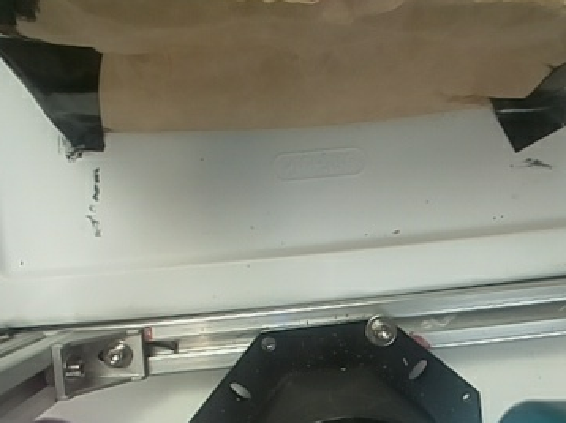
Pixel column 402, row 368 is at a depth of 0.254 meters.
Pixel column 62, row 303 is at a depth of 0.285 meters.
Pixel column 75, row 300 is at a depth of 0.285 meters.
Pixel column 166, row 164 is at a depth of 0.288 meters.
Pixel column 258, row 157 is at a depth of 0.287 meters.
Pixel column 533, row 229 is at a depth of 0.281 meters.
